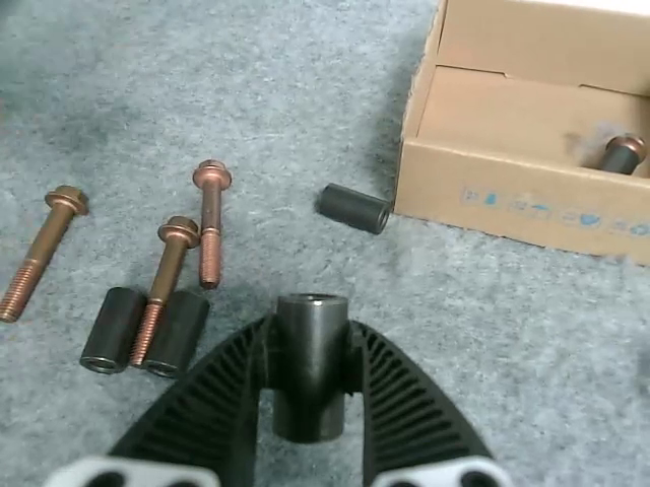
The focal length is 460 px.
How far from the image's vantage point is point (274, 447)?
176 mm

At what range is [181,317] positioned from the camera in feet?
0.644

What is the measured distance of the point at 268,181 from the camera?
262mm

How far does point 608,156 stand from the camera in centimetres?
25.2

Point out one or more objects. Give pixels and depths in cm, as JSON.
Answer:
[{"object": "sleeve", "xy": [309, 365], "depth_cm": 10.8}]

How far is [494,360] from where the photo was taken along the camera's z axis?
19.6 cm

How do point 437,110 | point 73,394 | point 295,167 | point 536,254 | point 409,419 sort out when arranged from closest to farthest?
point 409,419, point 73,394, point 536,254, point 295,167, point 437,110

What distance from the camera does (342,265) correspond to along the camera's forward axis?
227mm

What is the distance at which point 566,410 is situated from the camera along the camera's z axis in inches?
7.24

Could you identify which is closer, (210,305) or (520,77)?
(210,305)

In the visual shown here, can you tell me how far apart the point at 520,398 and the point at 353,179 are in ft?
0.465

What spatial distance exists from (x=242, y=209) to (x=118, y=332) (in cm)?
8.9

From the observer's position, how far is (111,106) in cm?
30.2

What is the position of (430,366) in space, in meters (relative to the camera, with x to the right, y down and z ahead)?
(0.040, 0.052, 0.195)

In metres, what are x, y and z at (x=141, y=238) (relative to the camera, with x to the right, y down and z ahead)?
(-0.101, -0.002, 0.237)

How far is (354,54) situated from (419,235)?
0.175m

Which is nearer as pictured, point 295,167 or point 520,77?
point 295,167

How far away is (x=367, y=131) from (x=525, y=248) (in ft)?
0.392
